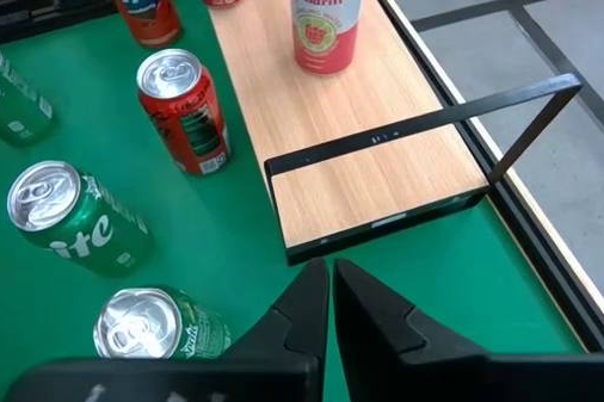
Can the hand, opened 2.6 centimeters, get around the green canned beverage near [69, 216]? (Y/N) N.
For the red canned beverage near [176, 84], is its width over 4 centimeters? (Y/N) Y.
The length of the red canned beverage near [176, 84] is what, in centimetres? About 12.3 centimeters.
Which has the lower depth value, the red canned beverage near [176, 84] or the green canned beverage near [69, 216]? The green canned beverage.
